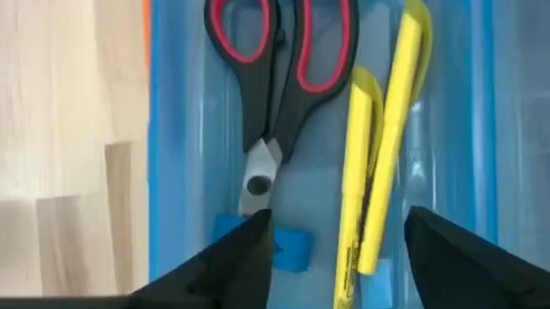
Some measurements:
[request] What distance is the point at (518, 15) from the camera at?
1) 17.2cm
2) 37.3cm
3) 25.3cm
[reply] 1
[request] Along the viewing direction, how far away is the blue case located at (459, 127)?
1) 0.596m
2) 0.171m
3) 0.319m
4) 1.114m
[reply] 2
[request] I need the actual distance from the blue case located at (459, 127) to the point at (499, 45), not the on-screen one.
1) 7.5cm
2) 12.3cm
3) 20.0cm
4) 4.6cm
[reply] 4
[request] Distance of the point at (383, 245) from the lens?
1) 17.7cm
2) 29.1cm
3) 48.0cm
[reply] 1
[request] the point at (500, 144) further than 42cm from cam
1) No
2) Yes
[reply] 1
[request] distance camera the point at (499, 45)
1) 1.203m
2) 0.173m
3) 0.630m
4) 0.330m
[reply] 2
